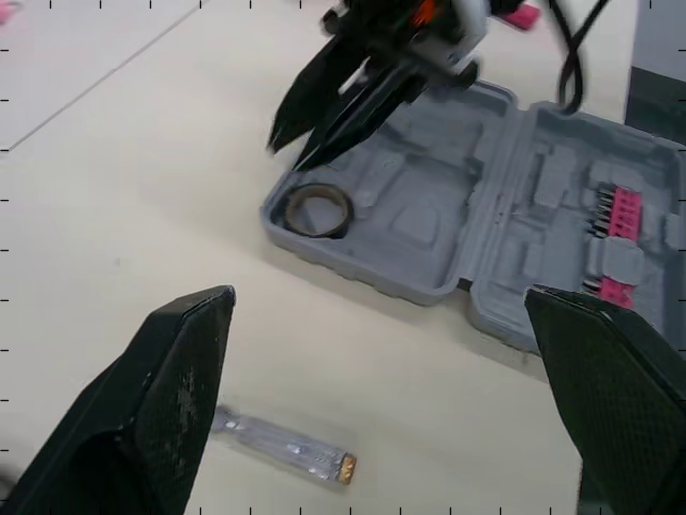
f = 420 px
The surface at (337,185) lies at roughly 10.6 inches from the camera.
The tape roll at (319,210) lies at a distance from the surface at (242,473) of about 5.8 inches.
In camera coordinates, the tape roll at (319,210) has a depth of 10.2 inches.
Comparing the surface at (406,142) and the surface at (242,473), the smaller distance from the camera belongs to the surface at (242,473).
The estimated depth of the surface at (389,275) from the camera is 8.8 inches.
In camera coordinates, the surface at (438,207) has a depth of 10.5 inches.
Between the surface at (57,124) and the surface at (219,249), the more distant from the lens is the surface at (57,124).
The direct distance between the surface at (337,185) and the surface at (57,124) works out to 8.7 inches.
